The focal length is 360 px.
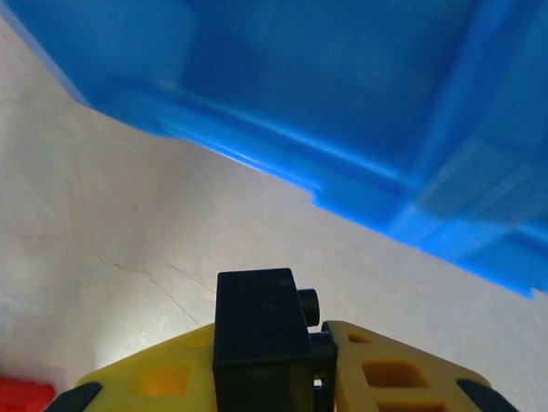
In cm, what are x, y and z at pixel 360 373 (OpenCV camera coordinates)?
(1.6, 3.1, 6.7)

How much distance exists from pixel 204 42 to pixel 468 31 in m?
0.127

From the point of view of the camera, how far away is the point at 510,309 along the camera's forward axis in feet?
0.575

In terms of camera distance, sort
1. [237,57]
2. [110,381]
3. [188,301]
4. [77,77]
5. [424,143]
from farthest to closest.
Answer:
[188,301] → [237,57] → [424,143] → [77,77] → [110,381]

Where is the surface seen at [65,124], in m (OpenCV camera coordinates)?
(-0.131, -0.051, 0.225)

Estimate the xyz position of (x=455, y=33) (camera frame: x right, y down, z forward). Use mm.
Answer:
(81, -77, 162)

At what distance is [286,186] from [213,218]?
48 millimetres

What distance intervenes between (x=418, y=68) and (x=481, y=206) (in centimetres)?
9.8

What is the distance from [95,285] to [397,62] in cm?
22.3

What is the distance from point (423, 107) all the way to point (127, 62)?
0.136 metres

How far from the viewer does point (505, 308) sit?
176 mm

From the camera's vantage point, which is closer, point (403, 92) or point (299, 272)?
point (403, 92)

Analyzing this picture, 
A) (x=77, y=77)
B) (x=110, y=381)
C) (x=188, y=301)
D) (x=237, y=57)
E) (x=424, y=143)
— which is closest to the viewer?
(x=110, y=381)

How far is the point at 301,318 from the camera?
78 mm

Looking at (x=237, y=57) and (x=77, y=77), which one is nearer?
(x=77, y=77)

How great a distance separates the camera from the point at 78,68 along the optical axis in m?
0.138

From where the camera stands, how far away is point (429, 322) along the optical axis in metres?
0.186

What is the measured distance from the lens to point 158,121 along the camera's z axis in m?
0.148

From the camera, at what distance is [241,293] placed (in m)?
0.087

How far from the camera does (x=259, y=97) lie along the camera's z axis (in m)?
0.188

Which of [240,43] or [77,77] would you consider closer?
[77,77]

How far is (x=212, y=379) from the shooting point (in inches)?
2.53

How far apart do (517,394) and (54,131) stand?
29.8 centimetres
